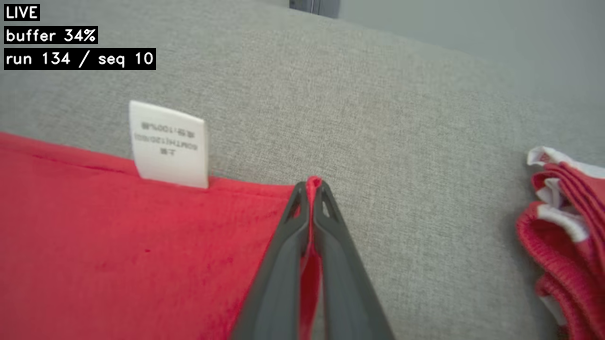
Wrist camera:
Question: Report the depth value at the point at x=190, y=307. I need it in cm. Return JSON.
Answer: {"estimate_cm": 9.5}

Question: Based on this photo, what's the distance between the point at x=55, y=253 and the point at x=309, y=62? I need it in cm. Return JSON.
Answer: {"estimate_cm": 18.2}

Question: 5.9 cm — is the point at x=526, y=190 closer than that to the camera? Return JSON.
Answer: {"estimate": false}

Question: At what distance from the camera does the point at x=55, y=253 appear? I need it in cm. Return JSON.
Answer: {"estimate_cm": 9.9}

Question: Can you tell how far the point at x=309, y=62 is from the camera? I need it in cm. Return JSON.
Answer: {"estimate_cm": 17.5}

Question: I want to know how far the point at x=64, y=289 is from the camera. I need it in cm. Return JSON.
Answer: {"estimate_cm": 9.3}

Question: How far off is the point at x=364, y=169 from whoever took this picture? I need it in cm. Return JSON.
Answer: {"estimate_cm": 13.7}

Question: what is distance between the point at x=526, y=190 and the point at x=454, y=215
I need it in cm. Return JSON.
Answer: {"estimate_cm": 5.8}

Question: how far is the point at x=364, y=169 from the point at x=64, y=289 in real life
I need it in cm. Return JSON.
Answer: {"estimate_cm": 15.3}

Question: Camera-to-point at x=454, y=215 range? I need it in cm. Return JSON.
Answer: {"estimate_cm": 13.1}

